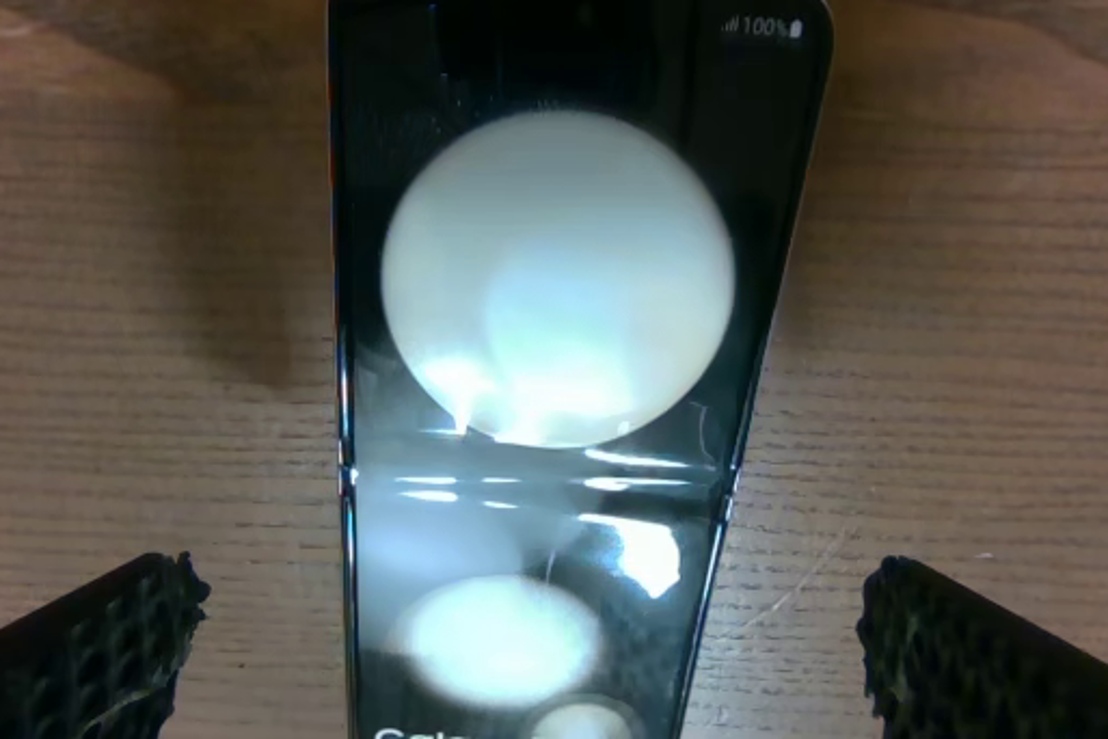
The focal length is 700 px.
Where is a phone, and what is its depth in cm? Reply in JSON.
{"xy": [562, 329], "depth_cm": 11.3}
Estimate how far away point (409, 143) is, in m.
0.103
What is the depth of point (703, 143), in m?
0.103
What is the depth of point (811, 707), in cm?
15.3
